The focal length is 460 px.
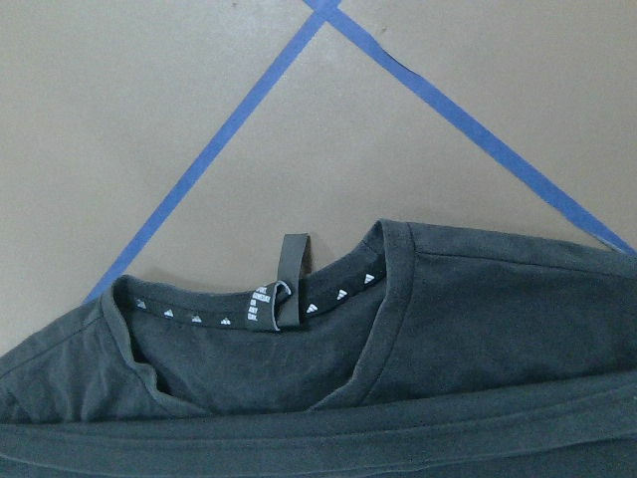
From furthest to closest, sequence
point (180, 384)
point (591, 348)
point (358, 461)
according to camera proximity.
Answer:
point (180, 384) → point (358, 461) → point (591, 348)

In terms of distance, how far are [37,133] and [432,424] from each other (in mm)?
328

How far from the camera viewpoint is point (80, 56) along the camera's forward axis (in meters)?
0.32

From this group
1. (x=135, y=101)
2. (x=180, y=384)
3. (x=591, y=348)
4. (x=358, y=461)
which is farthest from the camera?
(x=135, y=101)

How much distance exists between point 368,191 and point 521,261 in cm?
9.2

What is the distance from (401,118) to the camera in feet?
0.88

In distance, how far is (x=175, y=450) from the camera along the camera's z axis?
28.9 cm

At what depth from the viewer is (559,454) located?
0.780 ft

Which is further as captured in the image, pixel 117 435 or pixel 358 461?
pixel 117 435

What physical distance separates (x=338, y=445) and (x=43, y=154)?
0.28 metres

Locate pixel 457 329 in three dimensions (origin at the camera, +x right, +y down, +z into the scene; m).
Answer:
(0.076, 0.051, 0.256)

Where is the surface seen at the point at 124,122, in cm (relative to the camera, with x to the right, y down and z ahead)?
(-13.3, -7.8, 31.4)

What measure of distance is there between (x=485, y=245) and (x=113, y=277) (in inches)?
9.42

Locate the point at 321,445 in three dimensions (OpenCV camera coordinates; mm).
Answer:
(1, 121, 268)

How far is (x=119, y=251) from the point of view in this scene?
12.29 inches

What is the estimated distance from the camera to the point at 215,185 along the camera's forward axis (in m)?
0.30

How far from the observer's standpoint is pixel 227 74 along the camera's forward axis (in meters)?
0.30

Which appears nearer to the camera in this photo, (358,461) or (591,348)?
(591,348)

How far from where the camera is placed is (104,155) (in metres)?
0.32

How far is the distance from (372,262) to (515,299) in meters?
0.08

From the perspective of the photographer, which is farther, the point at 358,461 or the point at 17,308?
the point at 17,308

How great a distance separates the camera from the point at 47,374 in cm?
32.1

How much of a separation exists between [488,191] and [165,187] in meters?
0.20
